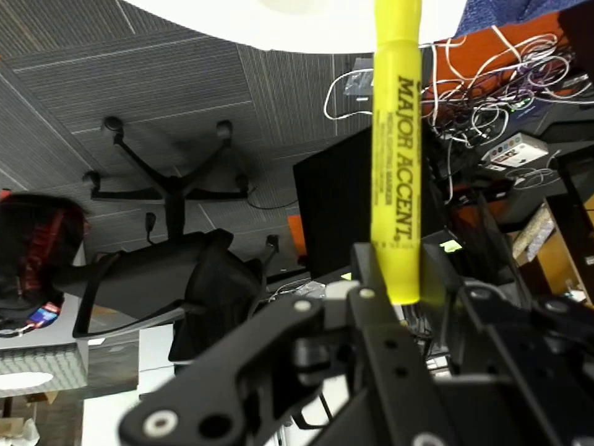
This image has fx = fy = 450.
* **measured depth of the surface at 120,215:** 2.10 m
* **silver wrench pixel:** No silver wrench visible
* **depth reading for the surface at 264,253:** 2.71 m
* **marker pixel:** 397,142
